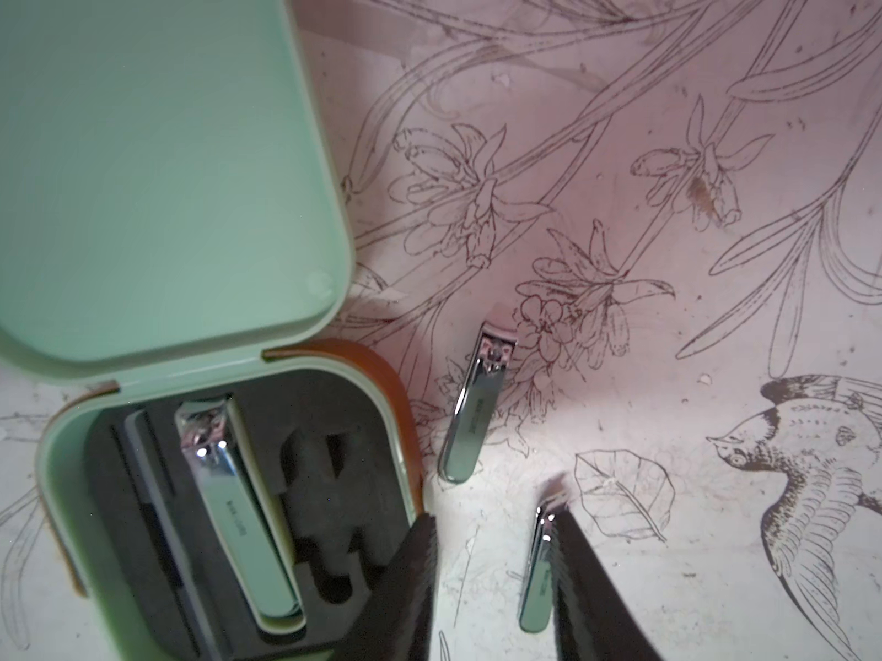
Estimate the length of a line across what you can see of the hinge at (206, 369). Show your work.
Physical size ≈ 4.3 cm
Endpoints: (118, 385), (261, 360)
Apparent size = sqrt((261 - 118)^2 + (385 - 360)^2) = 145 px
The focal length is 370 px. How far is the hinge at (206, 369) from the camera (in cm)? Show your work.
Distance from the camera = focal length * physical size / apparent size = 370 * 4.3 / 145 = 11.0 cm
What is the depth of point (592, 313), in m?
0.129
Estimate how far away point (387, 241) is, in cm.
12.1
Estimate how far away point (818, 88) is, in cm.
12.0
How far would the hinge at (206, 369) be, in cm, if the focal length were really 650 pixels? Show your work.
Distance from the camera = focal length * physical size / apparent size = 650 * 4.3 / 145 = 19.3 cm
